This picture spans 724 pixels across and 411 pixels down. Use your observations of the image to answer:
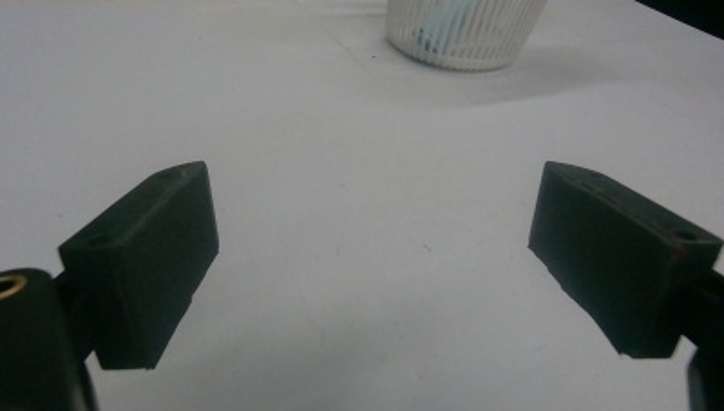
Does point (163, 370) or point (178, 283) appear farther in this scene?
point (163, 370)

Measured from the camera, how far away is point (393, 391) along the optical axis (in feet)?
0.450

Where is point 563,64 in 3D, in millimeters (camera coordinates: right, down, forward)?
(197, -138, 386)

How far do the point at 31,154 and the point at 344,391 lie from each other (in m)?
0.188

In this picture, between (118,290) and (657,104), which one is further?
(657,104)

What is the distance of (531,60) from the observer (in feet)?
1.248

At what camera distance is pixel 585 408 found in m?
0.144

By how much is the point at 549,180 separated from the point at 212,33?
0.304 m

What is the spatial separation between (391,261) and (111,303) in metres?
0.126

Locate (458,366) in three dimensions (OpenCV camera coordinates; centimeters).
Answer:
(3.6, 6.1, 14.8)

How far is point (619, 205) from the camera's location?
0.256 ft

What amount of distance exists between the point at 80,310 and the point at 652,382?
0.637 ft

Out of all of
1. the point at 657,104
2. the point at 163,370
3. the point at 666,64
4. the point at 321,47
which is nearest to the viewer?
the point at 163,370

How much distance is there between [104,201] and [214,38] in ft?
0.605

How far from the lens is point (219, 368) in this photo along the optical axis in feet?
0.437

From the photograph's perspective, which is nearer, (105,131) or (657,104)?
(105,131)

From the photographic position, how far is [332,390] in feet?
0.440

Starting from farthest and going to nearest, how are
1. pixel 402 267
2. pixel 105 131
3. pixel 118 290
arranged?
pixel 105 131 → pixel 402 267 → pixel 118 290

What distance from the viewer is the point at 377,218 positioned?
196 mm

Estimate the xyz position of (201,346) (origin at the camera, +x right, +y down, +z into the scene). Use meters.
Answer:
(-0.057, 0.050, 0.137)

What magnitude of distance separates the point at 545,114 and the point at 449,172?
0.413 feet

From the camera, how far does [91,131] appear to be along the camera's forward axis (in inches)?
8.18

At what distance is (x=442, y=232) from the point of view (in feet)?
0.644
